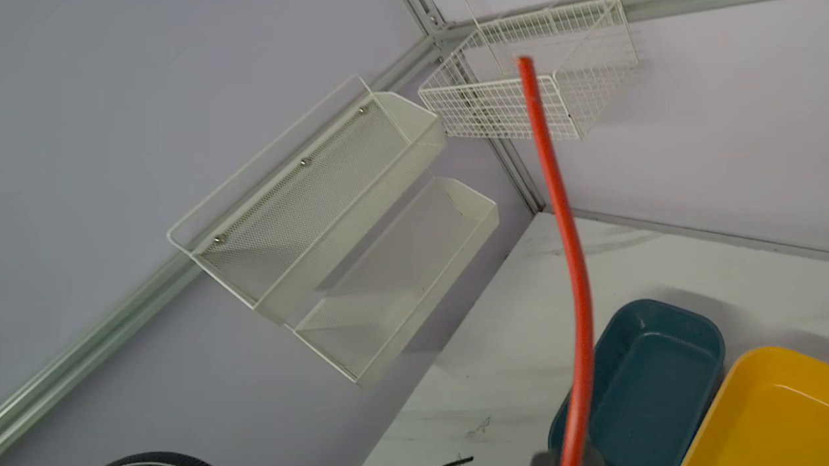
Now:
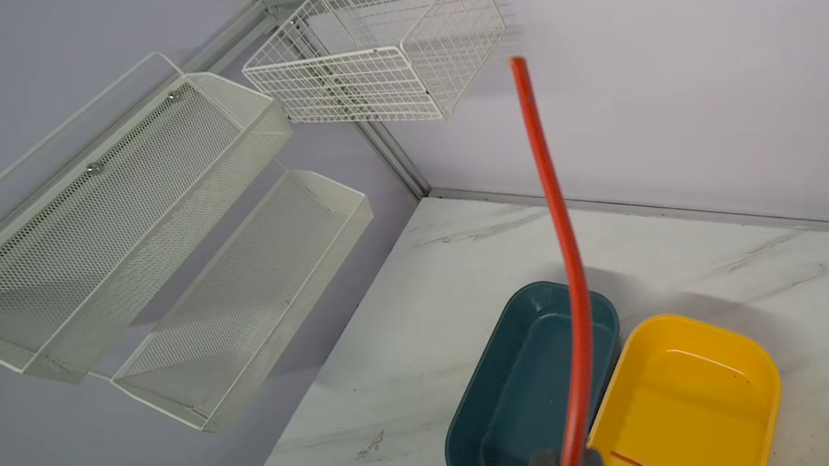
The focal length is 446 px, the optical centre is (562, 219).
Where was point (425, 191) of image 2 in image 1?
[540, 207]
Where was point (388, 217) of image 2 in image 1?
[508, 227]
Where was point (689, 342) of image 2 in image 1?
[798, 379]
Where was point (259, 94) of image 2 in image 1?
[427, 111]
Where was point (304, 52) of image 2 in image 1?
[459, 79]
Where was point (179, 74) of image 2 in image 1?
[369, 92]
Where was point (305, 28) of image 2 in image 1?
[460, 58]
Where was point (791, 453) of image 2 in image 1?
out of view
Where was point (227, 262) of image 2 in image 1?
[383, 248]
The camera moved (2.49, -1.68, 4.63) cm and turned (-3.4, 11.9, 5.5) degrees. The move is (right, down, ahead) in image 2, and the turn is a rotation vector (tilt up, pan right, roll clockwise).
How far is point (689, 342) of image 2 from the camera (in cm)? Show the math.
Match in image 1: (798, 379)
Lens distortion: small, but non-square pixels can throw off triangulation
Depth by eye ≈ 52.9 cm
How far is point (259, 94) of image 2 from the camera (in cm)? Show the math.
Match in image 1: (427, 111)
Lens distortion: small, but non-square pixels can throw off triangulation
Depth by eye ≈ 52.5 cm
